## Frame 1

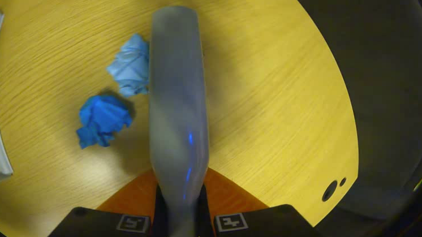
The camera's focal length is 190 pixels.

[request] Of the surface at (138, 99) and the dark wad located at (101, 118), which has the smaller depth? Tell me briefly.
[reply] the dark wad located at (101, 118)
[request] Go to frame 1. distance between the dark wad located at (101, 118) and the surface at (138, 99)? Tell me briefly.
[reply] Around 38 mm.
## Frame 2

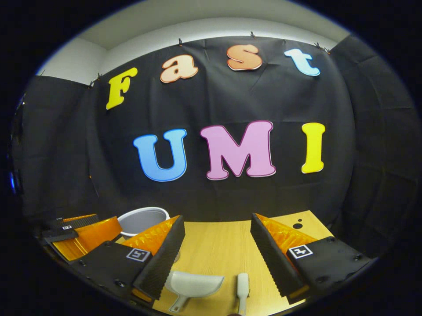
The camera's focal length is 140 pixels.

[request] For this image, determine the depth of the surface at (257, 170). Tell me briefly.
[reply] Approximately 469 mm.
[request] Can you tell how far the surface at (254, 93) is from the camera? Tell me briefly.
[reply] Somewhere near 406 mm.
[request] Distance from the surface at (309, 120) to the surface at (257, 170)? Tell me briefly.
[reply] Just about 284 mm.
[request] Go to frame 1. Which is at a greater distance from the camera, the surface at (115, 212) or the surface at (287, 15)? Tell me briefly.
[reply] the surface at (287, 15)
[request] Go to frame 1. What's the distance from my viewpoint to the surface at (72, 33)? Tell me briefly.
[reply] Approximately 110 mm.
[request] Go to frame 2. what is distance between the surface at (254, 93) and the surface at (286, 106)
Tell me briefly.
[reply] About 121 mm apart.
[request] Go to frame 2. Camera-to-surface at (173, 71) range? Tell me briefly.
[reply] Roughly 409 mm.
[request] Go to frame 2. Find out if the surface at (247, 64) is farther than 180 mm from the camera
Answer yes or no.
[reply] Yes.
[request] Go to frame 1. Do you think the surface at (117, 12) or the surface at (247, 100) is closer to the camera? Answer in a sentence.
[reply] That would be the surface at (117, 12).
